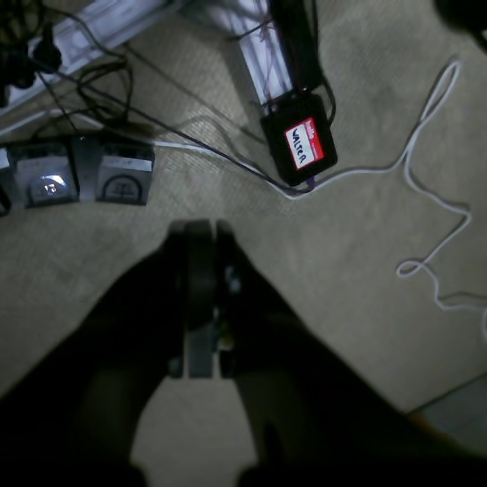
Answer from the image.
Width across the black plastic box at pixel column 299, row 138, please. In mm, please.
Maybe 102 millimeters.
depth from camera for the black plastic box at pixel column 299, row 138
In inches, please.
24.4 inches, roughly.
